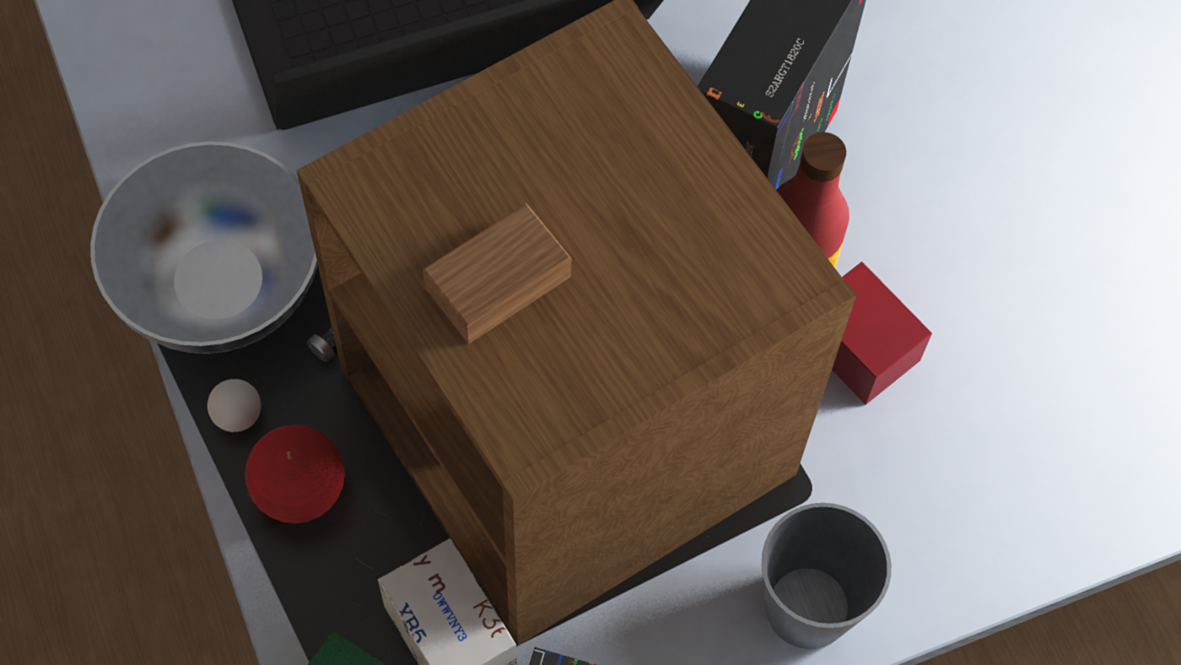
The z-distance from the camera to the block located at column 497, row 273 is 123 cm.
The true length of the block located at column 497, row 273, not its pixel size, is 8 cm.
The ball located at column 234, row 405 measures 4 cm across.
